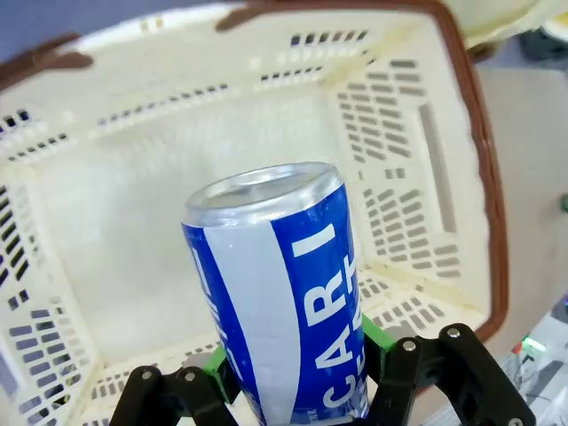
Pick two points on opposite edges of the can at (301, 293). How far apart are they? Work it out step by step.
Real size ≈ 4.7 cm
Edge pixels: (208, 305), (357, 286)
Size in pixels = √((357 - 208)² + (305 - 286)²) = 150 px
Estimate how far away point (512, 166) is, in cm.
49.5
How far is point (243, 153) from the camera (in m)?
0.33
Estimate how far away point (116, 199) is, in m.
0.29
